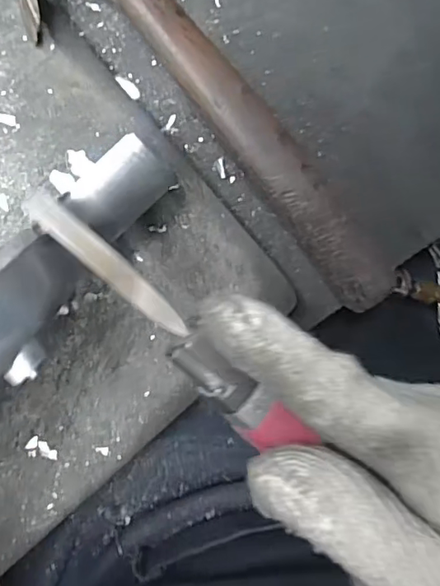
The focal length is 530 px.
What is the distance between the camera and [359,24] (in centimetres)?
32.4

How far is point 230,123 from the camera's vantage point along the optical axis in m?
0.286

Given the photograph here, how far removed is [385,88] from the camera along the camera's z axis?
0.332 m

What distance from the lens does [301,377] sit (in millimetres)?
188

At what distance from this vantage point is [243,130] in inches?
11.35

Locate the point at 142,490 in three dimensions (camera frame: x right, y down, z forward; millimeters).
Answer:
(-59, 136, 411)

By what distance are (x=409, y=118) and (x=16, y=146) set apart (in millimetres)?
241

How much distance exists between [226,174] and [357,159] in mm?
83

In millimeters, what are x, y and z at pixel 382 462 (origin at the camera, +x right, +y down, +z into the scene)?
(50, 51, 192)

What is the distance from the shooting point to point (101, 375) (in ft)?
0.981

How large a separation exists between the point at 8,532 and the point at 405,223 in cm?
28.9

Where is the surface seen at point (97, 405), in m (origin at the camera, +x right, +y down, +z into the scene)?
(-0.069, 0.058, 0.301)

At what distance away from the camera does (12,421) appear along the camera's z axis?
0.294 meters

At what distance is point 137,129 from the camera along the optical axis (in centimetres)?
28.4

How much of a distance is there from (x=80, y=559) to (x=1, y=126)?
0.311m

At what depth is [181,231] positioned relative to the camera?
0.297 m
